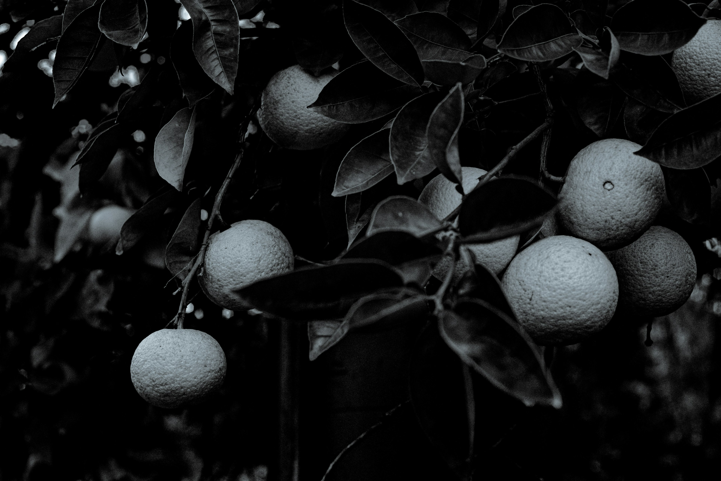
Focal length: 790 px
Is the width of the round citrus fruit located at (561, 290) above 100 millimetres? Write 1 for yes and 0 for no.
0

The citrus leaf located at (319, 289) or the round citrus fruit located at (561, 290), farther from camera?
The round citrus fruit

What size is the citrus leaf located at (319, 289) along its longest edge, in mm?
Approx. 84 millimetres

